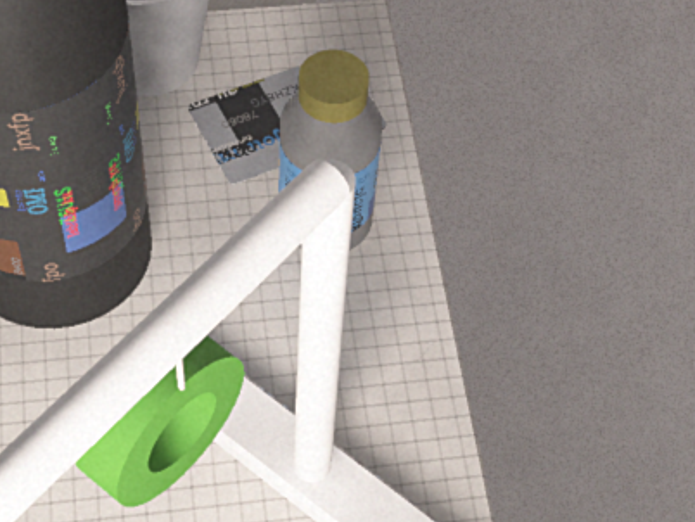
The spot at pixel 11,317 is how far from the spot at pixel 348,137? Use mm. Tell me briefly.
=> From the spot at pixel 348,137 to the spot at pixel 11,317 it is 173 mm.
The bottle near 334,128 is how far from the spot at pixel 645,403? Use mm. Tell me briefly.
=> From the spot at pixel 645,403 to the bottle near 334,128 it is 914 mm.
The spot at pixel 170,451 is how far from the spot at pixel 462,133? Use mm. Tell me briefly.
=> From the spot at pixel 462,133 to the spot at pixel 170,451 it is 1185 mm.
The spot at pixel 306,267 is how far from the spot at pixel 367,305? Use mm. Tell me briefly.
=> From the spot at pixel 367,305 to the spot at pixel 306,267 it is 199 mm.
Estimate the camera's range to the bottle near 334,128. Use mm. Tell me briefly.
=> Measured from the camera, the bottle near 334,128 is 653 mm away.
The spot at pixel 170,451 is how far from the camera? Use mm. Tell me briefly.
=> In this image, the depth of the spot at pixel 170,451 is roughly 515 mm.
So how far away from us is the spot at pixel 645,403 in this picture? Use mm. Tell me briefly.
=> Measured from the camera, the spot at pixel 645,403 is 1495 mm away.
